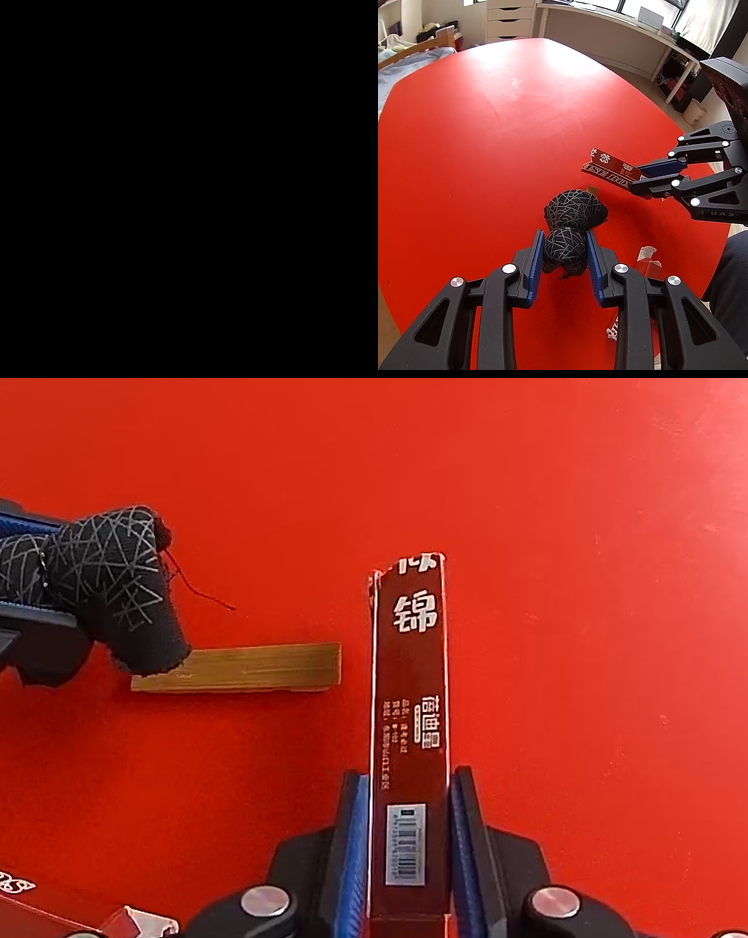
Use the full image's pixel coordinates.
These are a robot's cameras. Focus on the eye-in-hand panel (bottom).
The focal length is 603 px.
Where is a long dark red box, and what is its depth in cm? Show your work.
Position in the image: (413, 692)
Endpoints: (369, 772), (449, 772)
Size in pixels = 449 − 369 = 80 px
Real size ≈ 1.6 cm
Depth = focal length × real size ÷ size in pixels = 603 × 1.6 ÷ 80 = 12.1 cm
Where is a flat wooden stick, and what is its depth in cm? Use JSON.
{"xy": [241, 671], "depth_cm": 15.4}
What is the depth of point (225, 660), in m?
0.156
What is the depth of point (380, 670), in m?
0.130
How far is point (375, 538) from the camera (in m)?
0.173
